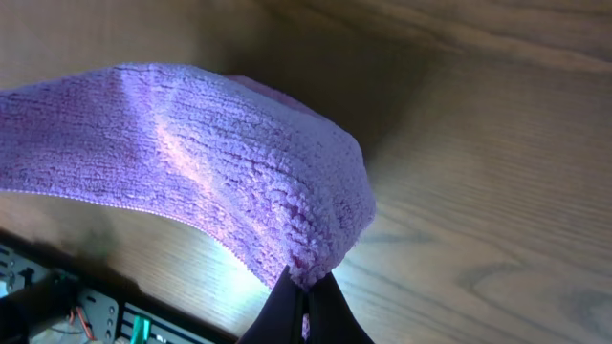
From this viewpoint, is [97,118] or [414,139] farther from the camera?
[414,139]

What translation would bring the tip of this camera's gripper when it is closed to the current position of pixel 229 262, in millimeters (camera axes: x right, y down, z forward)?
(-90, 78, 286)

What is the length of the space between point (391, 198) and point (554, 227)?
147 mm

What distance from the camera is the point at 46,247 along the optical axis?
466mm

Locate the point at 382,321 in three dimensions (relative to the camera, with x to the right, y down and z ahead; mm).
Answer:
(88, 166, 338)

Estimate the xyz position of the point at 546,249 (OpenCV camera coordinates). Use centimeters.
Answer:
(22.8, 7.4, 28.8)

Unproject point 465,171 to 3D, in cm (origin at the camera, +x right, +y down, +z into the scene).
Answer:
(15.7, 0.1, 29.8)

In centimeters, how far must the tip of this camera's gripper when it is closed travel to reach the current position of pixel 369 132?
24.5

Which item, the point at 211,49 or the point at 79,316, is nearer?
the point at 211,49

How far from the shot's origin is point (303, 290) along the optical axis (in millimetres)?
76

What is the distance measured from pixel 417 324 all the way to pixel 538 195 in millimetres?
176

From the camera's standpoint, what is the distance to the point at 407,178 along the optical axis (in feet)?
1.027

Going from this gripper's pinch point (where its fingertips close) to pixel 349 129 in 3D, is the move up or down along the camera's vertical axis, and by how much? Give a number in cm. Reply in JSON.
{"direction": "up", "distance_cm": 7.7}

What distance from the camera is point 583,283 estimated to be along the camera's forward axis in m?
0.283

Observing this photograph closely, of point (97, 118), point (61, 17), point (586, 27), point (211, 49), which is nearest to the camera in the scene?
point (97, 118)

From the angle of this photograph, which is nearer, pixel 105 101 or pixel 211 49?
pixel 105 101

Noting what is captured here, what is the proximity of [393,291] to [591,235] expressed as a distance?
0.610 feet

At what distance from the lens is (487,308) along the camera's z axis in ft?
1.010

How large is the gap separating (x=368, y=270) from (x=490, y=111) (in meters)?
0.200

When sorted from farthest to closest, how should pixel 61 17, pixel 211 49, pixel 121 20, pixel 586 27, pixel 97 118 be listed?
pixel 61 17 → pixel 121 20 → pixel 211 49 → pixel 586 27 → pixel 97 118

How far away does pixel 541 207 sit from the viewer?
284 millimetres

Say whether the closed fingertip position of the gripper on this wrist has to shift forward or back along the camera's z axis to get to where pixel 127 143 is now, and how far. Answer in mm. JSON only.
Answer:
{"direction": "forward", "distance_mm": 93}

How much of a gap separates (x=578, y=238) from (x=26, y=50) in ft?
2.273

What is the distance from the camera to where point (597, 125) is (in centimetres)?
26.6

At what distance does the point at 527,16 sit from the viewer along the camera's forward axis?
0.270 m

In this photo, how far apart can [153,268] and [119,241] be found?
64 mm

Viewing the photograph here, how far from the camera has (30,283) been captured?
442mm
